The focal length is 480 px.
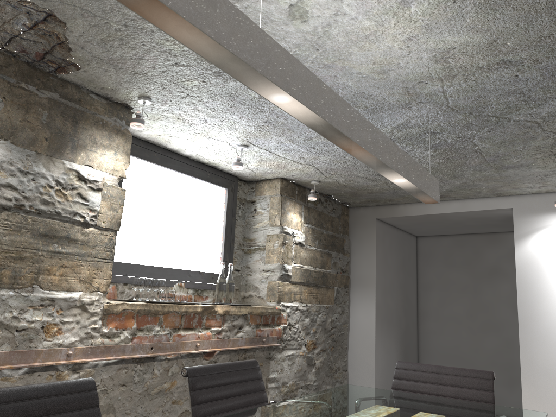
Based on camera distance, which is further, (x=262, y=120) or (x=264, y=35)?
(x=262, y=120)

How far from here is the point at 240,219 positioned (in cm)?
415

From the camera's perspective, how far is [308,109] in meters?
1.33

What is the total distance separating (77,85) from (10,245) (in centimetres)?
88

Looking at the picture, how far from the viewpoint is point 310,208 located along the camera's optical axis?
4435 mm

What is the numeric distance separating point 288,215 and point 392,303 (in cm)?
192

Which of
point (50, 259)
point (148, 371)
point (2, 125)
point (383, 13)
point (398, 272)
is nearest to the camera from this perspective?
point (383, 13)

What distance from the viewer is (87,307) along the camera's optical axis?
2.42 m

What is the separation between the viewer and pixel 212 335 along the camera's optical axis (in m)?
3.17

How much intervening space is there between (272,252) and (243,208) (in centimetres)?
48

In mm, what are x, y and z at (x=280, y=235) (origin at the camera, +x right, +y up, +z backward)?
(25, -228, -4005)

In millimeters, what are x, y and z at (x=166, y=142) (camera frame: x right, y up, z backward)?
(-764, 454, -3311)

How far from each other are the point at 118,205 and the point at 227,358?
1.34 meters

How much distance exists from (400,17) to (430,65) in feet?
1.34

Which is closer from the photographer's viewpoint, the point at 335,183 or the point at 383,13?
the point at 383,13

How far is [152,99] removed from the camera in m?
2.60

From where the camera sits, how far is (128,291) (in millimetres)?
3101

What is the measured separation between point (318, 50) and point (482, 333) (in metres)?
4.60

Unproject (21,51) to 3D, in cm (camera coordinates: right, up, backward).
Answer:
(-115, 70, -216)

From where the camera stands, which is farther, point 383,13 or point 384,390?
point 384,390

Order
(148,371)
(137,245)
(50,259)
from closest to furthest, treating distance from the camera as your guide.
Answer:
(50,259) < (148,371) < (137,245)

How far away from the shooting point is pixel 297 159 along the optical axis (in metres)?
3.55

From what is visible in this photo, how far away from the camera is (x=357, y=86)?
91.9 inches
